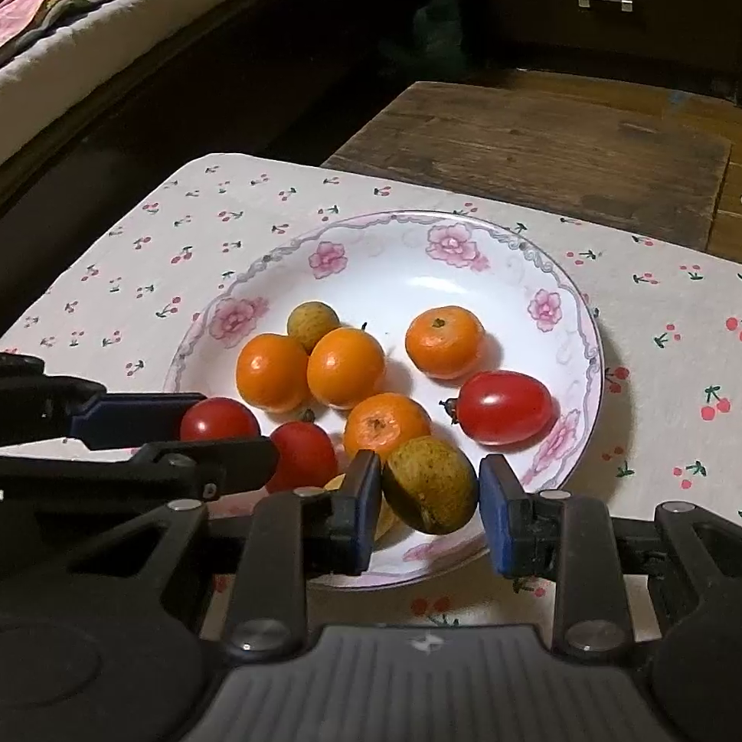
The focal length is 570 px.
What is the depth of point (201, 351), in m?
0.258
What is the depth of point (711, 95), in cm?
86.6
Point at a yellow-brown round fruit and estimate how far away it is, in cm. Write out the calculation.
Location: (427, 477)
Endpoints: (401, 445), (461, 526)
Size in pixels = √((461 − 401)² + (526 − 445)²) = 101 px
Real size ≈ 2.6 cm
Depth = focal length × real size / size in pixels = 570 × 2.6 / 101 = 14.7 cm
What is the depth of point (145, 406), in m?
0.181
